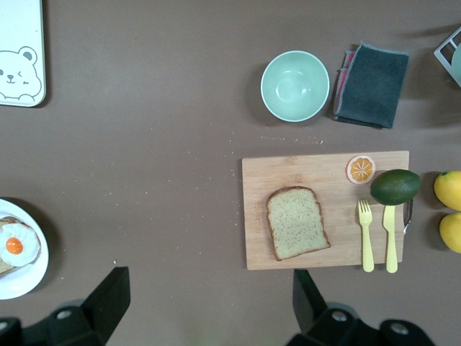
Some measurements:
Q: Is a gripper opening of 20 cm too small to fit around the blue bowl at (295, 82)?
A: nope
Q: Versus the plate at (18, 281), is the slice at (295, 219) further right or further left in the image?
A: right
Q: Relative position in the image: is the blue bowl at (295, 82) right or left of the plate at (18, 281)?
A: right
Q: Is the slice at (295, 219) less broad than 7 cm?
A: nope
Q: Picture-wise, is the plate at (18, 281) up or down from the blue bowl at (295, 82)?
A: down
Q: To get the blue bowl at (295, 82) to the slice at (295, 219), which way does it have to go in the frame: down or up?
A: down
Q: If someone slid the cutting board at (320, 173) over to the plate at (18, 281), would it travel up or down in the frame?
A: down
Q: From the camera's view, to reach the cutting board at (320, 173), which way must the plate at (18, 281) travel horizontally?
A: right
